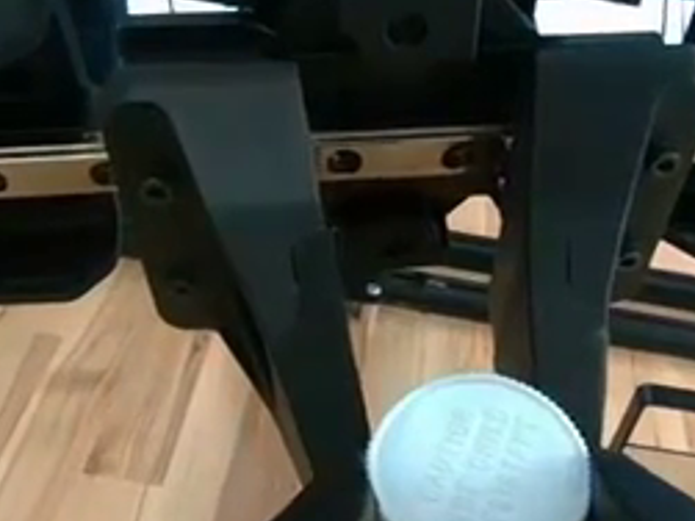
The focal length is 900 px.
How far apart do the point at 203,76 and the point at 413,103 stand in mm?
38

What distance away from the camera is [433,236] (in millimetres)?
175

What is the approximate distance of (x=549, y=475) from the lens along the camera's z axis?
0.097 meters

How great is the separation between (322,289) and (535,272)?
0.108ft

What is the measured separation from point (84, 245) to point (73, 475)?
0.337m

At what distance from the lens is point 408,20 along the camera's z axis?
0.488 feet

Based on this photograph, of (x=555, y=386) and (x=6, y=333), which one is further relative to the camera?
(x=6, y=333)

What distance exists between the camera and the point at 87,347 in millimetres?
551

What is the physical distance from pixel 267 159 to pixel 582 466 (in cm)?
6.5

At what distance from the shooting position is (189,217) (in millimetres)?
146

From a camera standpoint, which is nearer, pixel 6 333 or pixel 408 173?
pixel 408 173

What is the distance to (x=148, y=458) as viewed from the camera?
0.492 m

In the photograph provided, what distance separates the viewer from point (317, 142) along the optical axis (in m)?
0.155

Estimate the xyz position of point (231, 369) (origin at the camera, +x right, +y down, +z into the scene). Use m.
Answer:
(-0.070, 0.068, 0.553)

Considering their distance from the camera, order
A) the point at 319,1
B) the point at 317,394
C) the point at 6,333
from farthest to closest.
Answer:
the point at 6,333, the point at 319,1, the point at 317,394

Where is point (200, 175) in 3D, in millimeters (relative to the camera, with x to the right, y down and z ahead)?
(-21, -12, 133)

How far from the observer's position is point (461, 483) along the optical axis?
9.7cm

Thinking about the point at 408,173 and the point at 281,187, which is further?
the point at 408,173

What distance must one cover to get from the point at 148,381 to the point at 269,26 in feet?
1.364

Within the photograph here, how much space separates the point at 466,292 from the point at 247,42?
489mm

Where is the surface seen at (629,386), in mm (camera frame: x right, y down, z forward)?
(190, 85, 589)

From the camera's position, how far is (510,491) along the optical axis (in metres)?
0.096

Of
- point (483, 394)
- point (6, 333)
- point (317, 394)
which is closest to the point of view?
point (483, 394)
